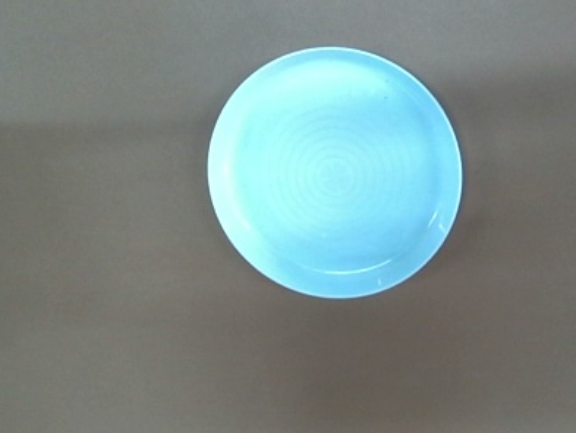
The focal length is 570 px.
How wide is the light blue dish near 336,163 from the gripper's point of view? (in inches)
7.3 inches.
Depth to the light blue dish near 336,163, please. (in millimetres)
424 millimetres.
